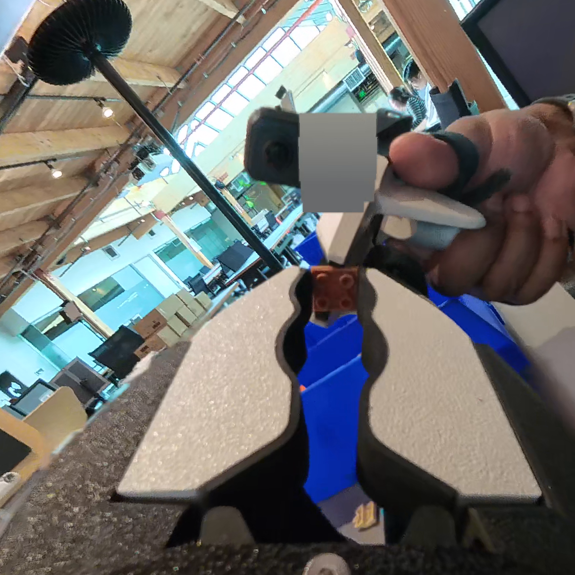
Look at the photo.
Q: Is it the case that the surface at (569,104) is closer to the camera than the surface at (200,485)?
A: no
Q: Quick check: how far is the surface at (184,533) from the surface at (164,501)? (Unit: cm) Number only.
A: 0.6
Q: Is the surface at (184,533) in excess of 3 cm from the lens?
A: yes
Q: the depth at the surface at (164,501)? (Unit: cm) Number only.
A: 6.2
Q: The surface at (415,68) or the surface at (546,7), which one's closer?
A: surface at (546,7)
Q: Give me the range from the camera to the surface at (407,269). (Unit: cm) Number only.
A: 19.0
